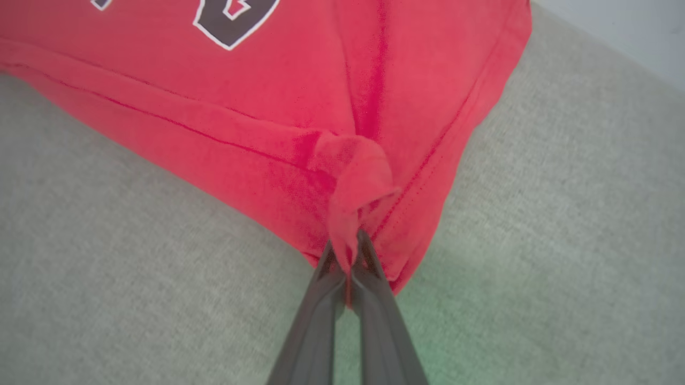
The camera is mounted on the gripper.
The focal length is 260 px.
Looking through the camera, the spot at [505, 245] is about 5.1 inches away.
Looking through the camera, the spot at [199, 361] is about 4.5 inches away.
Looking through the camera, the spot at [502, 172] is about 5.6 inches away.
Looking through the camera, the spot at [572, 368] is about 4.7 inches away.
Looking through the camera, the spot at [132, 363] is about 4.5 inches away.
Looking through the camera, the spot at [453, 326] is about 4.7 inches away.
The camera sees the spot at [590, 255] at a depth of 5.2 inches.
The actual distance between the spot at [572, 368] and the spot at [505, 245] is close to 2.5 inches.
